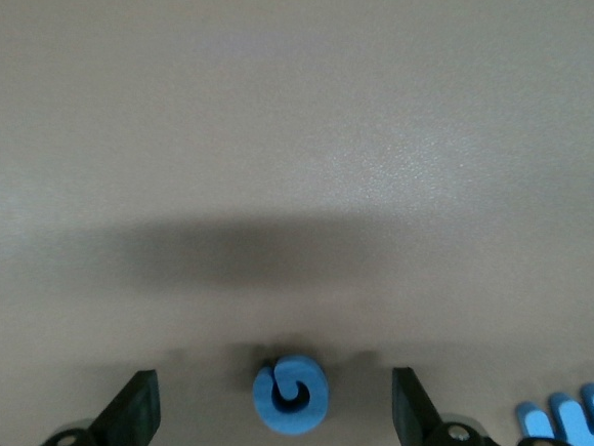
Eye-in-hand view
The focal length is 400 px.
the point at <169, 299> observed depth ... 17.6 centimetres
the point at <494, 309> depth estimate ... 16.8 centimetres
camera depth of the point at <250, 105> ... 16.9 centimetres
camera range to the point at <46, 323> ... 18.0 centimetres
